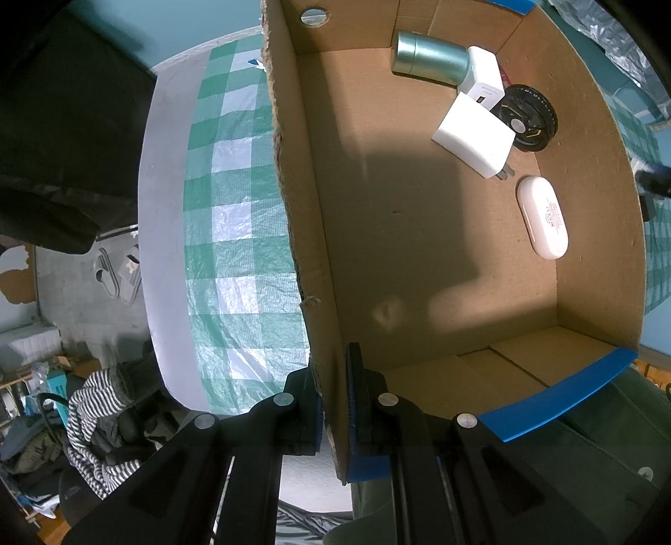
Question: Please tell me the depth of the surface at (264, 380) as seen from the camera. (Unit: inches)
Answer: 7.8 inches

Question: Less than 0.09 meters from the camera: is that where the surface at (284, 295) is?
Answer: No

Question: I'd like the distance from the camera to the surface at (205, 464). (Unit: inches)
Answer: 1.9 inches

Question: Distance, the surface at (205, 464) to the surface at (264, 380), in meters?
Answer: 0.157 meters

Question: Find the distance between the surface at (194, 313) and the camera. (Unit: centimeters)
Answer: 19.8 centimeters

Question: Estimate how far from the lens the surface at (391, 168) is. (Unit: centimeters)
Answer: 18.0 centimeters

